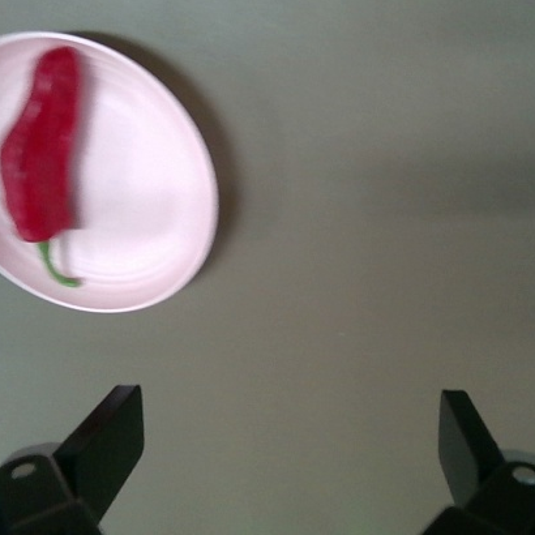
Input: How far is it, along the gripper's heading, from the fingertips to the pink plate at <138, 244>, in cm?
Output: 21.1 centimetres
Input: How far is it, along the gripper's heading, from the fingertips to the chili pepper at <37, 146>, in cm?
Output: 16.9 centimetres
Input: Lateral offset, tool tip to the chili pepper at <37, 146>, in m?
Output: 0.175 metres left
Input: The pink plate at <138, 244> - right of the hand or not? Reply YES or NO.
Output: NO
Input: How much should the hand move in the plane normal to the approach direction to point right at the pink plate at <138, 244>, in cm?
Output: 12.6 centimetres left, then 3.1 centimetres up
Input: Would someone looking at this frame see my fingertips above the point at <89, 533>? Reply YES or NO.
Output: YES
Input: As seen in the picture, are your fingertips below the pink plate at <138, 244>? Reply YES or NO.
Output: YES
